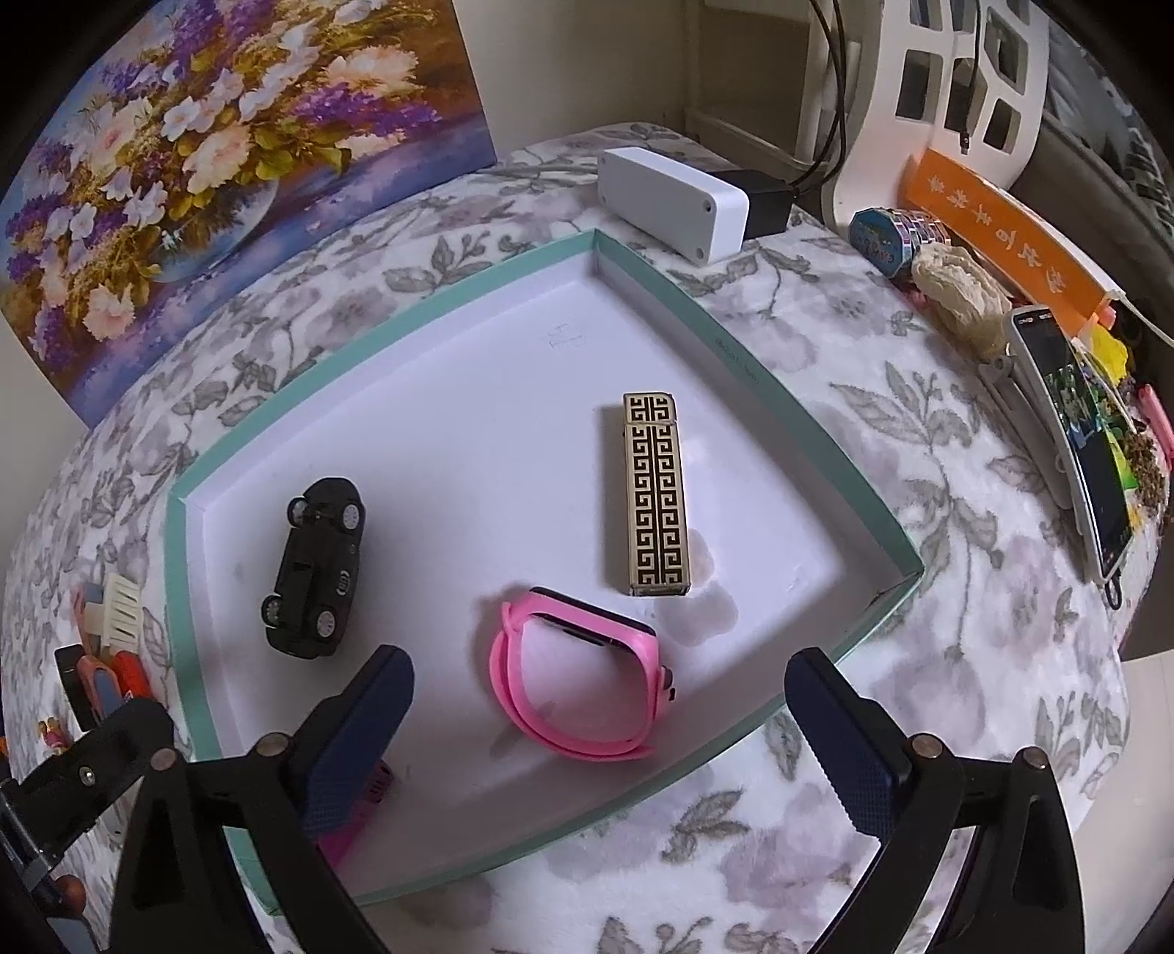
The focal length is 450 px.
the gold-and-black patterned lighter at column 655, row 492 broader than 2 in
no
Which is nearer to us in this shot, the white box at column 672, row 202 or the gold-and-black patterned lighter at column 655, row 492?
the gold-and-black patterned lighter
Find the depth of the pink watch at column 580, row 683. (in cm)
approx. 15.2 cm
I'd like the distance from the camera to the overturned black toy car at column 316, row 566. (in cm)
approx. 14.9 cm
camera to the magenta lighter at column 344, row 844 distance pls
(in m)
approx. 0.126 m
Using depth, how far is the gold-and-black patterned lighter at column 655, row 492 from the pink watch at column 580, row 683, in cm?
approx. 7.3 cm
